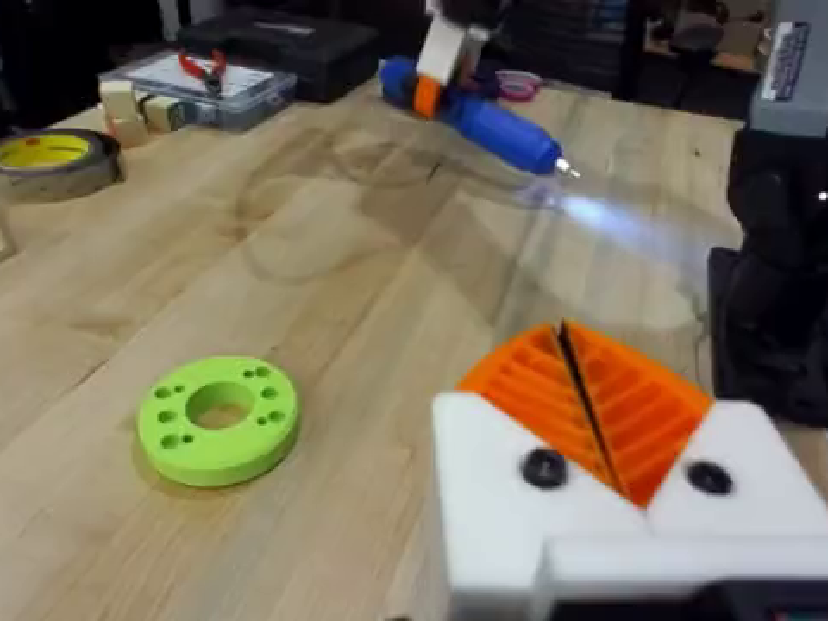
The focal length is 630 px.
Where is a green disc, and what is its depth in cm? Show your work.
Location: (202, 456)
Edge pixels: (138, 421), (297, 421)
Size in pixels = 297 - 138 = 159 px
Real size: about 8.6 cm
Depth = focal length * real size / size in pixels = 630 * 8.6 / 159 = 34.1 cm
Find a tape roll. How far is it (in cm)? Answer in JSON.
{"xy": [50, 164], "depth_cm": 59.7}
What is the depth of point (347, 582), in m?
0.299
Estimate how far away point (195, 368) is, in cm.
38.0
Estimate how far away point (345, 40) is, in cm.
82.9
